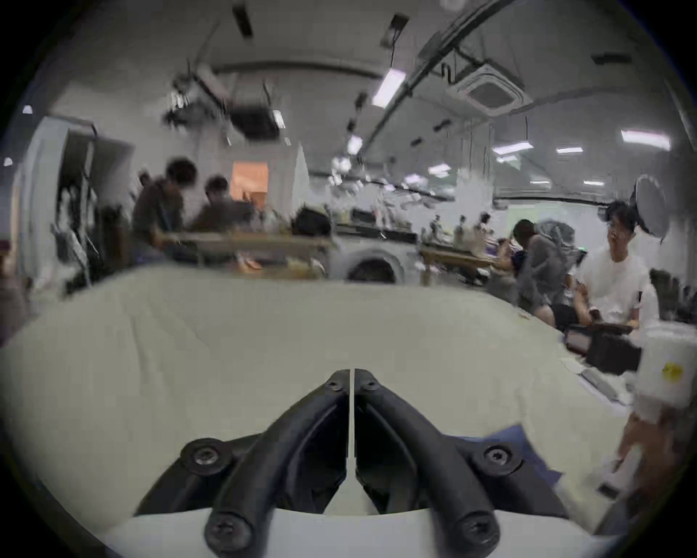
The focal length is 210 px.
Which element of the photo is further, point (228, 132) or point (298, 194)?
point (298, 194)

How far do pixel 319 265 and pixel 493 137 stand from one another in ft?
25.57

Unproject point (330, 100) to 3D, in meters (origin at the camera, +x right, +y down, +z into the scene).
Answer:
(-0.606, -5.968, 5.158)

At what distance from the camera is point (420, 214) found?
25.338 feet

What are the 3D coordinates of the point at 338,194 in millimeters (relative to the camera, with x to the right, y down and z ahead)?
(-383, -3298, 7563)

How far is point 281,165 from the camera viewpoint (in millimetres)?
5145

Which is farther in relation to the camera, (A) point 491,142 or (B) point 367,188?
(B) point 367,188

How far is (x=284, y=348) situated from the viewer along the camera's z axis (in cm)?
40.9

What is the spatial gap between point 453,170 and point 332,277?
7455 millimetres

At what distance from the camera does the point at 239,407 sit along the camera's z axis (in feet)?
0.78

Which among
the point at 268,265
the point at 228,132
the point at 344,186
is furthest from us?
the point at 344,186

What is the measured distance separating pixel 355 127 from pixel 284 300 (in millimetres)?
8431

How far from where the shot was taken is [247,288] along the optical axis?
28.89 inches

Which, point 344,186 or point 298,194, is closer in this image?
point 298,194

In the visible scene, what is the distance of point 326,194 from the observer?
7442mm

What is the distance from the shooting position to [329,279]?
51.33 inches

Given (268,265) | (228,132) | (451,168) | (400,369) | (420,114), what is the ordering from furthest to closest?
(451,168) → (420,114) → (228,132) → (268,265) → (400,369)

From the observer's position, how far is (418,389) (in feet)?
1.07

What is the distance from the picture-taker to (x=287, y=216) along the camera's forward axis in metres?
5.66

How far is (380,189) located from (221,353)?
28.155 feet

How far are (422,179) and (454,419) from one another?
9.35m

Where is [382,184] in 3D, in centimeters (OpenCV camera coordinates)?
(139.8, -394.2, 786.2)

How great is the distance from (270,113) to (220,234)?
471.8 cm
